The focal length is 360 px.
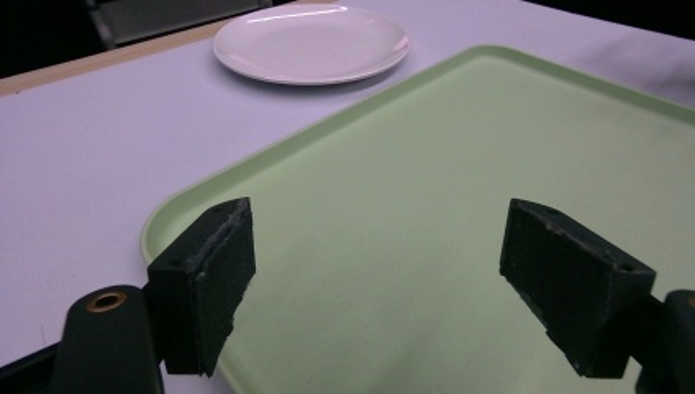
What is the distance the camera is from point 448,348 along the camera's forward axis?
0.541 ft

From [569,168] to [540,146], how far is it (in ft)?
0.089

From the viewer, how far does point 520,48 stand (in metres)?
0.409

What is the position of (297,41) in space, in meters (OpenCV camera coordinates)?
(-0.055, -0.171, 0.391)

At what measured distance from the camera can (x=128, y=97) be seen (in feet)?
1.039

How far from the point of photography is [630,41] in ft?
1.394

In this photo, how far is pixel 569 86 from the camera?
337 mm

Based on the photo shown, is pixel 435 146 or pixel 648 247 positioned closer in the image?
pixel 648 247

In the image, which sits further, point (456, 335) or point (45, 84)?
point (45, 84)

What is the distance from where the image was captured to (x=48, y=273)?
0.191 metres

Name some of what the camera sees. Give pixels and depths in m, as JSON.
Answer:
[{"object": "tray", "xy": [459, 204], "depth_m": 0.228}, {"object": "plate", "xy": [312, 43], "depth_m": 0.391}]

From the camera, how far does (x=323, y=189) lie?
0.769 feet

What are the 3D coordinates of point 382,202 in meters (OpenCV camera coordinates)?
(0.022, 0.003, 0.227)

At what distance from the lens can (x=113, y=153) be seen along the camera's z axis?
0.263m

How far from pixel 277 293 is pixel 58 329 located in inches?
4.17

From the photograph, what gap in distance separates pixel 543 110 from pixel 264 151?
0.240 meters

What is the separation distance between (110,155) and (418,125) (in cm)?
23.6

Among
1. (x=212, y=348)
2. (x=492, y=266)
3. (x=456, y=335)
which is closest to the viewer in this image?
(x=212, y=348)
